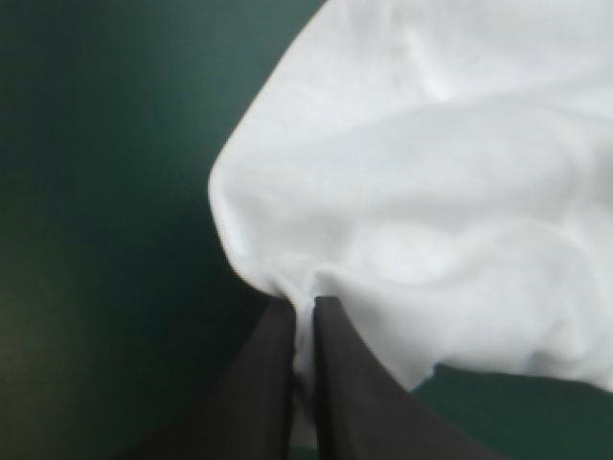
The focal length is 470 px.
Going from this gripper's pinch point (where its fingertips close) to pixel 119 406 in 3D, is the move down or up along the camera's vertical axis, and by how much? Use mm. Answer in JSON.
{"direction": "down", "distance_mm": 32}

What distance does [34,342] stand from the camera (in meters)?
0.147

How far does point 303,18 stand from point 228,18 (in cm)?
2.5

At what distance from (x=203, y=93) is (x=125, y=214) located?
46 mm

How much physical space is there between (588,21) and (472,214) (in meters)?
0.083

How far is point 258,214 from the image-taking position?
0.144m

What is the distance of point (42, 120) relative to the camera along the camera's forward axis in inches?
5.84

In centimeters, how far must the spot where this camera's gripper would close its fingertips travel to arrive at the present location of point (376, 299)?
3.1

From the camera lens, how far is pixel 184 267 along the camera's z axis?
0.153 m

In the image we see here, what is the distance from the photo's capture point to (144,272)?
15.2 centimetres

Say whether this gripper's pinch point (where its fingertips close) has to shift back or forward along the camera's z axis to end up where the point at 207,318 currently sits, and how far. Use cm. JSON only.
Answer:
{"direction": "forward", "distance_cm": 3.4}

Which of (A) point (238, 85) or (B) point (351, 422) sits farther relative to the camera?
(A) point (238, 85)

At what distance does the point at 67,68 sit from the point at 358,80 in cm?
9.3

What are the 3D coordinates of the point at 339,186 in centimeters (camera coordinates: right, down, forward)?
(1.2, -0.6, 14.8)

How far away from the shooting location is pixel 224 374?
8.2 centimetres

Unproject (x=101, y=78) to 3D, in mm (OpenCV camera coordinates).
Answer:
(-64, -41, 151)

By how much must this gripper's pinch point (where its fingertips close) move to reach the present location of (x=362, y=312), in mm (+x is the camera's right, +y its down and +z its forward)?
(16, 1, 22)

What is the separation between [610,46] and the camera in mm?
172

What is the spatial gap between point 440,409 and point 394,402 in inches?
4.02

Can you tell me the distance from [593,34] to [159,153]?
0.157 m

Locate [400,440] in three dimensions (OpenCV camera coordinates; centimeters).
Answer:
(1.3, 3.0, 6.2)

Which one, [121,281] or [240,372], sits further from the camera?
[121,281]

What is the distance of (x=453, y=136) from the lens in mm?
159

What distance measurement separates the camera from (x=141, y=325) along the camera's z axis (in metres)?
0.152
